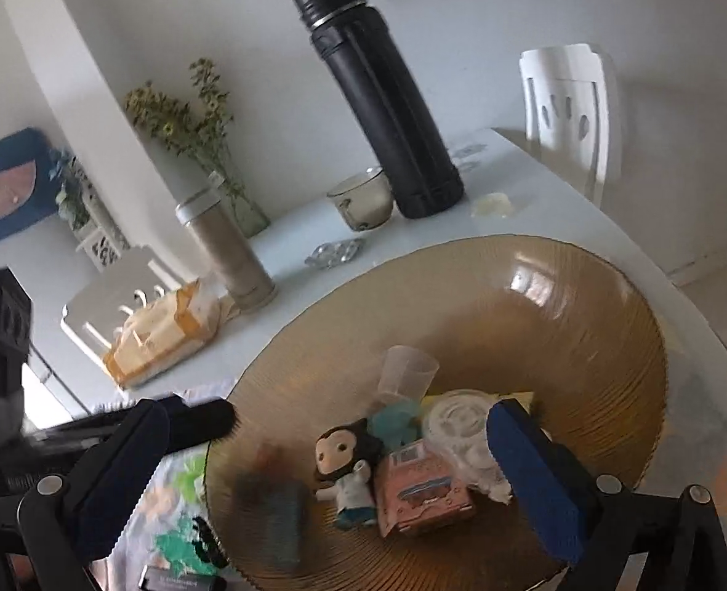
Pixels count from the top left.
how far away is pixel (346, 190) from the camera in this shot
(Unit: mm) roughly 605 mm
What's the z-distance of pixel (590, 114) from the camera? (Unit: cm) roughly 49.3 cm
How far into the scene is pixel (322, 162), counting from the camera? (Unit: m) roughly 0.999 m
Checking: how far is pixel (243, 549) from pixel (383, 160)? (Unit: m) roughly 0.524 m
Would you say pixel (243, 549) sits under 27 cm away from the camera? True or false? true
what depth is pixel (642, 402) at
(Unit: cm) roughly 13.8 cm
